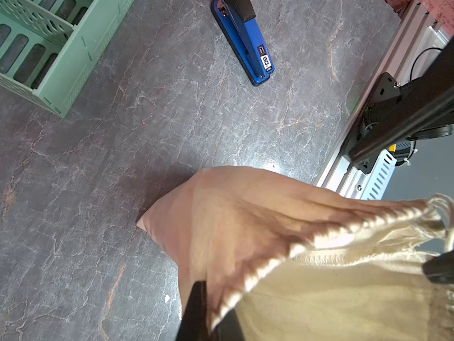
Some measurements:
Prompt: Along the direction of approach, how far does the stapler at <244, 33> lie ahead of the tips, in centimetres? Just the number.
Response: 36.5

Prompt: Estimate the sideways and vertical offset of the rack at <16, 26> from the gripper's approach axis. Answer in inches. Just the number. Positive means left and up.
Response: 10.3, 3.3

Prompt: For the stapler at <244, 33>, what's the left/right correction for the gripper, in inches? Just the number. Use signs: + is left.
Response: -2.2

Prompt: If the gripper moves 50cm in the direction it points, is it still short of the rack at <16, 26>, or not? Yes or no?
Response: No.

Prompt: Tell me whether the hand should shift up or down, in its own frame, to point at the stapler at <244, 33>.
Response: up

